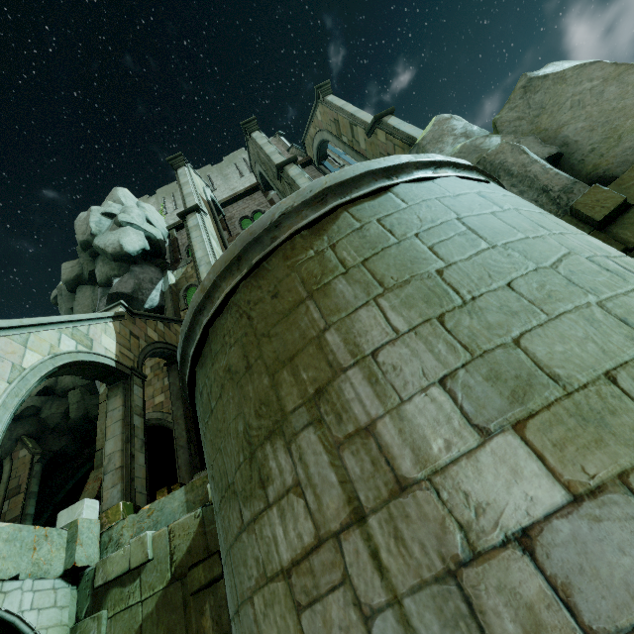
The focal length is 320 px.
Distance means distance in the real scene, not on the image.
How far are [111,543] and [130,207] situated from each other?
19.8 m

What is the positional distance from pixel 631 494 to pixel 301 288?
2.25m

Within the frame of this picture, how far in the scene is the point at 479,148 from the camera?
26.2 ft

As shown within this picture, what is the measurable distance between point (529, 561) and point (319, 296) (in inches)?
75.8

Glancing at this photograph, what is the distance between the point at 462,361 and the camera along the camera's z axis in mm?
1882

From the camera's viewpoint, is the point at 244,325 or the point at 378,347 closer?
the point at 378,347

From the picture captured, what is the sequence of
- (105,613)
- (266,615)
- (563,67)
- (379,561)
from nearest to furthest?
(379,561)
(266,615)
(105,613)
(563,67)

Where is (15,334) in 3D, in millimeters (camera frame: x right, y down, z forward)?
(-6609, 380, 6945)

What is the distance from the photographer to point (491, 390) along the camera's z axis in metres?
1.73

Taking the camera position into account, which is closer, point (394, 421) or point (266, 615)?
point (394, 421)

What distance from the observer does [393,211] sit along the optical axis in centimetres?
289

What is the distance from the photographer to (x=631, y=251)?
515 cm

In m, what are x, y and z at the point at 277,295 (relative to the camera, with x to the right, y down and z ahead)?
(-0.35, -0.19, 2.86)

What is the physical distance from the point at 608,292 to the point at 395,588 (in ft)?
7.16

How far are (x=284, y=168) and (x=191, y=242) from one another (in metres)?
4.61

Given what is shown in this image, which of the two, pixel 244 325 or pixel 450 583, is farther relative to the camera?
pixel 244 325

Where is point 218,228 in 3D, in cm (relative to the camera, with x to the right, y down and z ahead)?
(-467, -420, 1502)

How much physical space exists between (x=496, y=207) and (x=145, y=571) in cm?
761

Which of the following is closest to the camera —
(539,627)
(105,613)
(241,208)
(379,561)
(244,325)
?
(539,627)

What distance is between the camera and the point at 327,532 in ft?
5.90

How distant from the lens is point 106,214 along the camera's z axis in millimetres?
19609

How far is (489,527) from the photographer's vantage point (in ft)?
4.73

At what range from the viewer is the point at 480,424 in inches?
66.0
